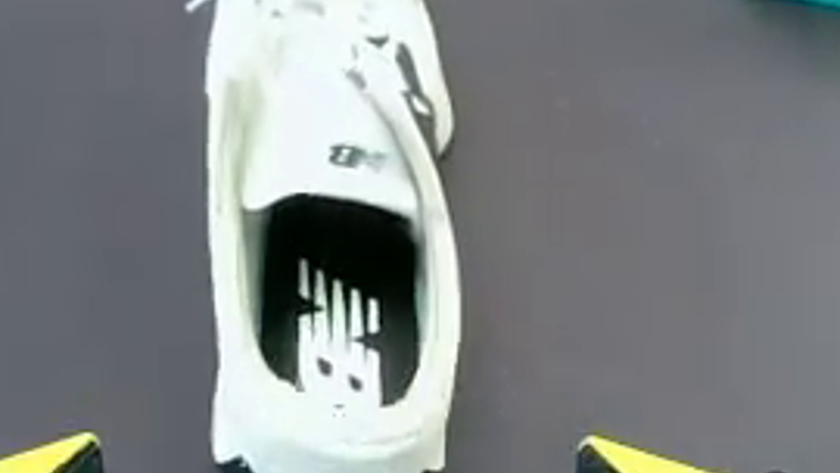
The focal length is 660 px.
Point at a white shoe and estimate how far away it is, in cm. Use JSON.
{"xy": [328, 91], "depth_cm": 21.0}
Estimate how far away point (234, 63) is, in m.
0.213
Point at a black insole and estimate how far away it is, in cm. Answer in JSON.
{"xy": [340, 262], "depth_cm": 24.9}
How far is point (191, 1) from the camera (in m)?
0.344
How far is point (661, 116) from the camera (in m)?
0.323
